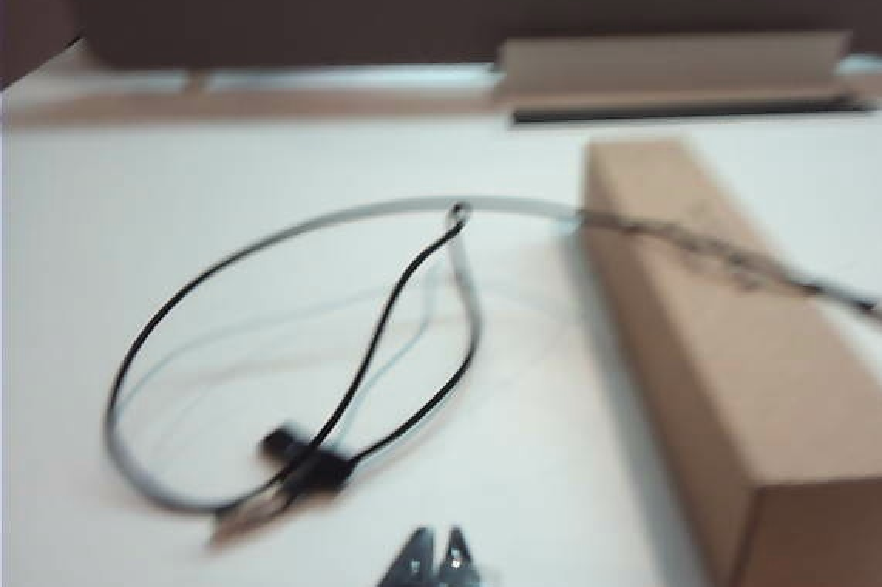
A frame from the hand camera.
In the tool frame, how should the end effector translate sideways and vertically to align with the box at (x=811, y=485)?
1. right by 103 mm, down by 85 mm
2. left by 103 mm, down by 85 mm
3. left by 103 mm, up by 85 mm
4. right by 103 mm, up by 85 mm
1.

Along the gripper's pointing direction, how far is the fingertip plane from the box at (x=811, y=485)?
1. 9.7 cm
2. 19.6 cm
1.

